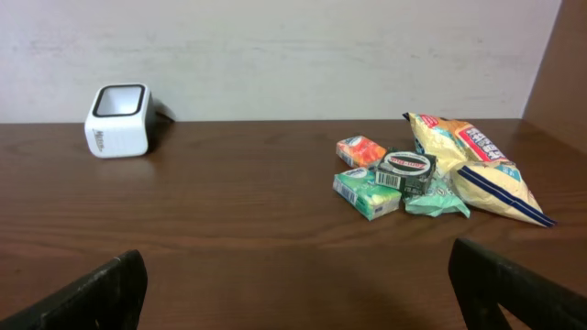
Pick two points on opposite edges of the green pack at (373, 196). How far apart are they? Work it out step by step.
Physical size ≈ 7.7 cm
Opposite edges: (343, 173), (391, 211)
Apparent size = √((391 - 343)² + (211 - 173)²) = 61 px
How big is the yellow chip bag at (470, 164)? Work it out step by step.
Physical size ≈ 19.8 cm
Opposite edges: (419, 115), (530, 222)
Apparent size = √((530 - 419)² + (222 - 115)²) = 154 px
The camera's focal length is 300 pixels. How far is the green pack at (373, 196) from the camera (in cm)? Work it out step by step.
Distance from the camera = focal length × physical size / apparent size = 300 × 7.7 / 61 = 37.9 cm
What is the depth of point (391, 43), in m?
0.543
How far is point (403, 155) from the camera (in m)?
0.394
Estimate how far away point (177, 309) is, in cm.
25.9
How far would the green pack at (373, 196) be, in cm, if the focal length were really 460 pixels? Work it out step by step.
Distance from the camera = focal length × physical size / apparent size = 460 × 7.7 / 61 = 58.1 cm
